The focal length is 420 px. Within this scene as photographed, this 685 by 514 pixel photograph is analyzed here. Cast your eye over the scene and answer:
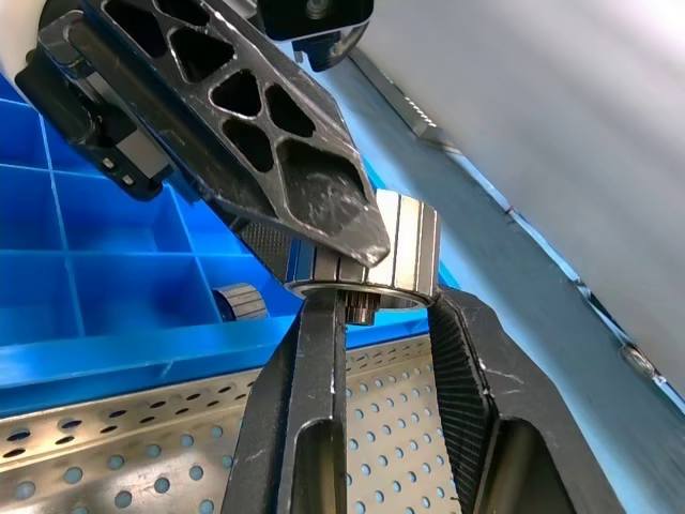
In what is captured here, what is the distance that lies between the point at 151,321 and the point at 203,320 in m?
0.031

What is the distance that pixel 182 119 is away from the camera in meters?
0.078

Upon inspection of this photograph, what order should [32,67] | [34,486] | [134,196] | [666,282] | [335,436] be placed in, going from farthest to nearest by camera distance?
[666,282] > [34,486] > [134,196] > [32,67] > [335,436]

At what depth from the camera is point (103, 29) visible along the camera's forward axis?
0.079 m

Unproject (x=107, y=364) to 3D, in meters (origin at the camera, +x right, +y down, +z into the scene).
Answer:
(-0.073, 0.033, 0.135)

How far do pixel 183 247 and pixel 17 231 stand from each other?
0.074 m

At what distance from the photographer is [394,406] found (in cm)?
27.5

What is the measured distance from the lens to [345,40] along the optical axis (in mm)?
148

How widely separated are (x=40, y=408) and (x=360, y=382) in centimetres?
18.0

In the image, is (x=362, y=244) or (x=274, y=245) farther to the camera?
(x=274, y=245)

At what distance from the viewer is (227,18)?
0.254 feet

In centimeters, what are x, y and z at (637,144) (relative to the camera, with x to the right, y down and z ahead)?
(37.7, -14.6, 52.8)

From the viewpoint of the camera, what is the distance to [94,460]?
0.168 m

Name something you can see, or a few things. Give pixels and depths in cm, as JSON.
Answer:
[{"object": "metal roller", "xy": [406, 244], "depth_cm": 8.7}]

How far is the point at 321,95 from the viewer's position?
0.080 metres

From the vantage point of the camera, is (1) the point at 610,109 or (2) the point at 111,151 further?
(1) the point at 610,109

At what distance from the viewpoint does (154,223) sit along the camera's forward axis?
0.244 meters

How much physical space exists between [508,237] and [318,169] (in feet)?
1.903
